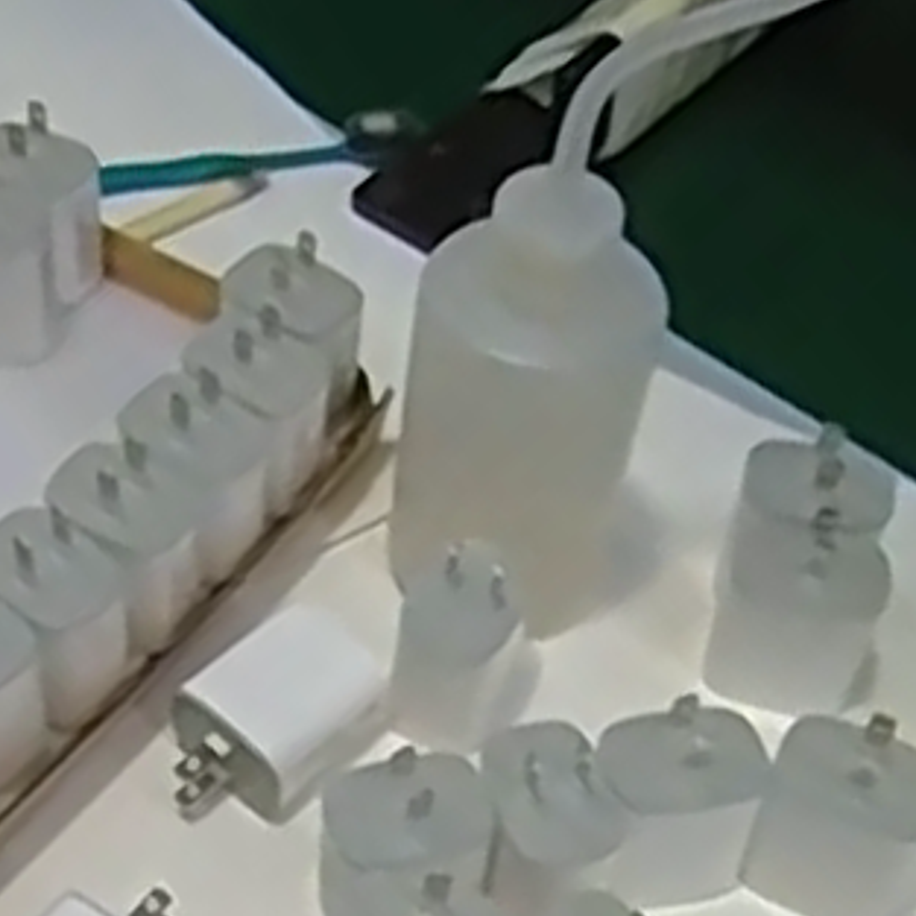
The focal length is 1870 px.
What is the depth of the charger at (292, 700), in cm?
51.3
